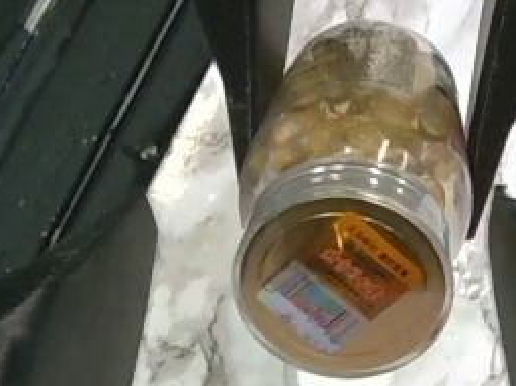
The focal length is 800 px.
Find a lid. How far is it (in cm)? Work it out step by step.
Pixel: (342, 294)
Edges: (237, 285), (450, 285)
Size in pixels = 450 - 237 = 213 px
Physical size ≈ 3.8 cm
Depth = focal length × physical size / size in pixels = 800 × 3.8 / 213 = 14.3 cm
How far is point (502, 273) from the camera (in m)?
0.135
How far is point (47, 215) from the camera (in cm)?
42.2
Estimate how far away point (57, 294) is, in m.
0.100
